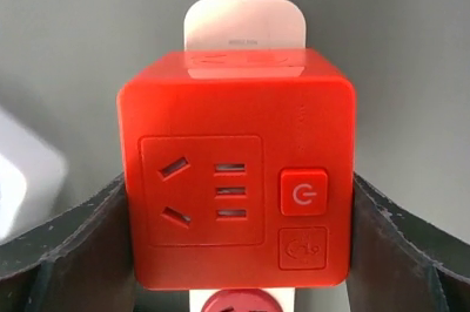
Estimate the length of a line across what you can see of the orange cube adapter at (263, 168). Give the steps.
True span ≈ 5.6 cm
Edge pixels: (125, 171), (353, 167)
Span in pixels = √((353 − 125)² + (171 − 167)²) = 228 px
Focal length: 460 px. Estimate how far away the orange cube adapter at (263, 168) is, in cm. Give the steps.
Distance from the camera = focal length × true span / span in pixels = 460 × 5.6 / 228 = 11.3 cm
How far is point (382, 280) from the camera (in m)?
0.098
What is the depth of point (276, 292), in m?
0.191
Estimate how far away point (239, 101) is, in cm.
10.7
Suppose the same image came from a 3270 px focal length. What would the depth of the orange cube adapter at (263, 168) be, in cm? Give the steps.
Distance from the camera = focal length × true span / span in pixels = 3270 × 5.6 / 228 = 80.3 cm
